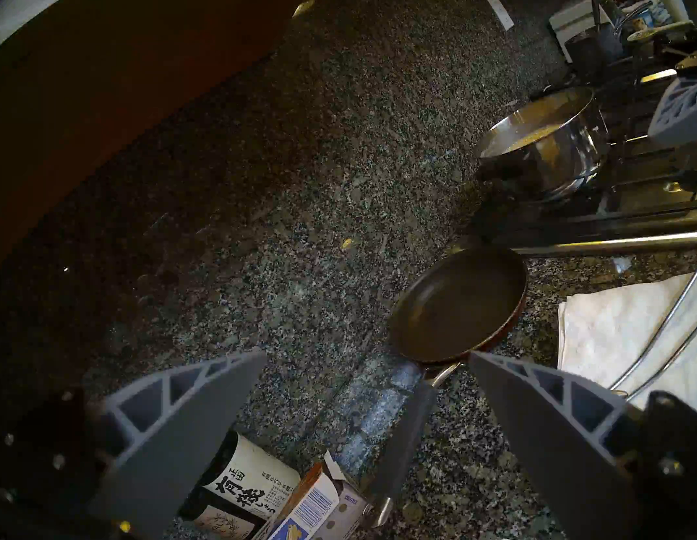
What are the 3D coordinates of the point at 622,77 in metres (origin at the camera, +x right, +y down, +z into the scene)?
(0.639, -0.456, 0.583)

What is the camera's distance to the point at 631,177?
0.359m

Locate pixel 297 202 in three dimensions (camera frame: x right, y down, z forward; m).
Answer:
(-0.077, -0.102, 0.479)

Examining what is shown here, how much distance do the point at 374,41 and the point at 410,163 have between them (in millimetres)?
242

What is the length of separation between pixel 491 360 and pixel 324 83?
0.539m

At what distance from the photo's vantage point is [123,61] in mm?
222

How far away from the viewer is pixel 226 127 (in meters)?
0.428

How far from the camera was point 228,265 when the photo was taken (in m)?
0.428

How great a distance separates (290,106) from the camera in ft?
1.557

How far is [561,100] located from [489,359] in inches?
22.00

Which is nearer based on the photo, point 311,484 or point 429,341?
point 311,484

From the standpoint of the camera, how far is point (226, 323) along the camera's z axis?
424mm

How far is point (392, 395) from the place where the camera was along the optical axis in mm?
420

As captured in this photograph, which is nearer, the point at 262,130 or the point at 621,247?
the point at 621,247

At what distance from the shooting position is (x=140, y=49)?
0.225 m

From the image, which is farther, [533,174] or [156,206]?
[533,174]

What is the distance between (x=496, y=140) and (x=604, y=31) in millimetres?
584
